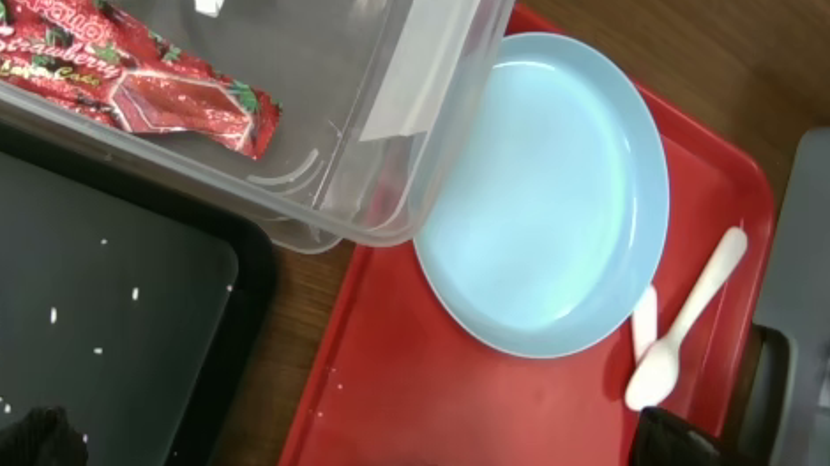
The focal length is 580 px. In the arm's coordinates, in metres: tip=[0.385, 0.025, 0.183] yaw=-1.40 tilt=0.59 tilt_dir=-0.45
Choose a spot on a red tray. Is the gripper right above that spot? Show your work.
Red tray: at (460, 442)
Spot straight below the gripper: (208, 309)
Offset right in the image ≈ 0.141 m
Offset up in the image ≈ -0.081 m
Image right, in the arm's axes = (cos(yaw), sin(yaw)) = (cos(-1.40), sin(-1.40)) = (0.170, -0.985)
Image up, in the arm's axes = (-sin(yaw), cos(yaw)) = (0.985, 0.170)
Move = offset right · image right + offset up · image up = 0.141 · (0.170, -0.985) + (-0.081) · (0.985, 0.170) = (-0.056, -0.153) m
Goal = tip + move = (0.385, 0.025) + (-0.056, -0.153) = (0.329, -0.128) m
Distance to move = √((-0.056)² + (-0.153)²) = 0.163 m
Lined up (within 0.02 m)? 0.163 ≥ 0.02, so no
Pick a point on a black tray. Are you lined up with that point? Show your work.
Black tray: at (147, 392)
Spot straight below the gripper: (208, 309)
Offset right in the image ≈ -0.028 m
Offset up in the image ≈ -0.038 m
Image right, in the arm's axes = (cos(yaw), sin(yaw)) = (cos(-1.40), sin(-1.40)) = (0.170, -0.985)
Image up, in the arm's axes = (-sin(yaw), cos(yaw)) = (0.985, 0.170)
Move = offset right · image right + offset up · image up = -0.028 · (0.170, -0.985) + (-0.038) · (0.985, 0.170) = (-0.042, 0.021) m
Goal = tip + move = (0.385, 0.025) + (-0.042, 0.021) = (0.343, 0.046) m
Distance to move = √((-0.042)² + 0.021²) = 0.047 m
Lined up (within 0.02 m)? 0.047 ≥ 0.02, so no
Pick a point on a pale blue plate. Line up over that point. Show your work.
Pale blue plate: at (539, 242)
Spot straight below the gripper: (208, 309)
Offset right in the image ≈ 0.193 m
Offset up in the image ≈ 0.034 m
Image right, in the arm's axes = (cos(yaw), sin(yaw)) = (cos(-1.40), sin(-1.40)) = (0.170, -0.985)
Image up, in the arm's axes = (-sin(yaw), cos(yaw)) = (0.985, 0.170)
Move = offset right · image right + offset up · image up = 0.193 · (0.170, -0.985) + 0.034 · (0.985, 0.170) = (0.066, -0.184) m
Goal = tip + move = (0.385, 0.025) + (0.066, -0.184) = (0.451, -0.159) m
Distance to move = √(0.066² + (-0.184)²) = 0.195 m
Lined up already (within 0.02 m)? 0.195 ≥ 0.02, so no
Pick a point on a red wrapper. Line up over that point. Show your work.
Red wrapper: at (32, 30)
Spot straight below the gripper: (208, 309)
Offset right in the image ≈ -0.075 m
Offset up in the image ≈ 0.118 m
Image right, in the arm's axes = (cos(yaw), sin(yaw)) = (cos(-1.40), sin(-1.40)) = (0.170, -0.985)
Image up, in the arm's axes = (-sin(yaw), cos(yaw)) = (0.985, 0.170)
Move = offset right · image right + offset up · image up = -0.075 · (0.170, -0.985) + 0.118 · (0.985, 0.170) = (0.103, 0.094) m
Goal = tip + move = (0.385, 0.025) + (0.103, 0.094) = (0.488, 0.119) m
Distance to move = √(0.103² + 0.094²) = 0.139 m
Lined up already (within 0.02 m)? 0.139 ≥ 0.02, so no
